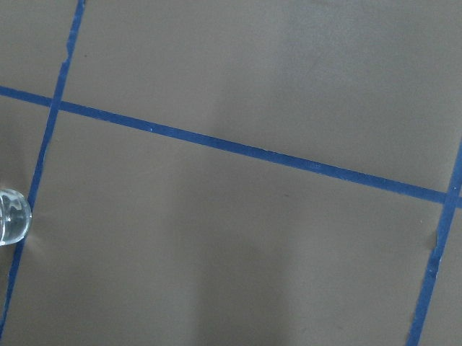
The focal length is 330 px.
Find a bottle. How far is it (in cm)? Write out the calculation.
Pixel: (15, 208)
Opposite edges: (15, 191), (15, 242)
Apparent size = 242 - 191 = 51 px
Physical size ≈ 5.4 cm
Distance from the camera = focal length * physical size / apparent size = 330 * 5.4 / 51 = 34.9 cm
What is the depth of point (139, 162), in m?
0.341
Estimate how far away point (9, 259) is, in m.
0.362
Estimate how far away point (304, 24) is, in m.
0.317
